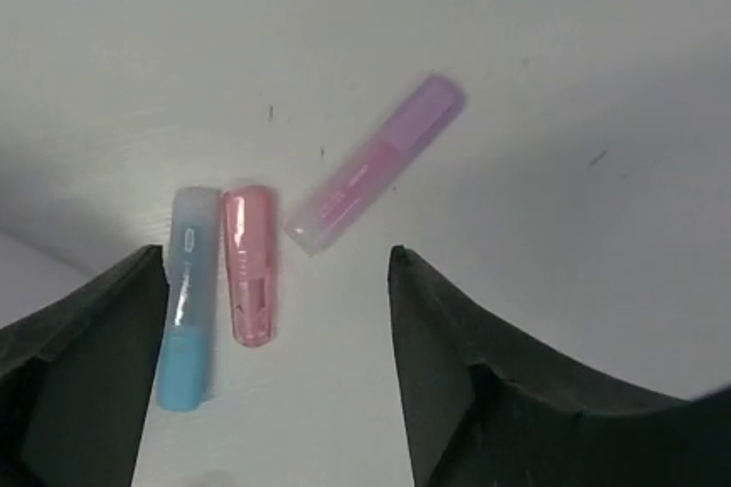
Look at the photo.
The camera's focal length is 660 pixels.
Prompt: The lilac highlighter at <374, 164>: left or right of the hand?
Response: right

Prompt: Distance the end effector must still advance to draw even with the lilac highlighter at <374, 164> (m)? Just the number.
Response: 0.156

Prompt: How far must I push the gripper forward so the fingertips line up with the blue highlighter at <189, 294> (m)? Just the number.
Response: 0.098

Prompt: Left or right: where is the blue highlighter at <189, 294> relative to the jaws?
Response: left

